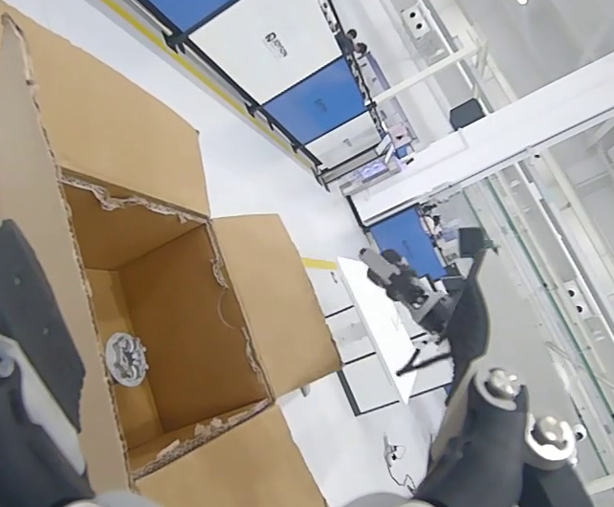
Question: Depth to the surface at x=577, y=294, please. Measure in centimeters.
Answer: 639.1cm

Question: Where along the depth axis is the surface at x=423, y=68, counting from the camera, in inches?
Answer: 241.2in

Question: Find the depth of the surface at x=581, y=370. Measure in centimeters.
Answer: 640.4cm

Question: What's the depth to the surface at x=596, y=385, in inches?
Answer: 249.8in

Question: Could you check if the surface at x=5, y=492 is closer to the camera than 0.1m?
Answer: yes

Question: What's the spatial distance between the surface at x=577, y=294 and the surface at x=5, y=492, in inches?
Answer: 286.3in

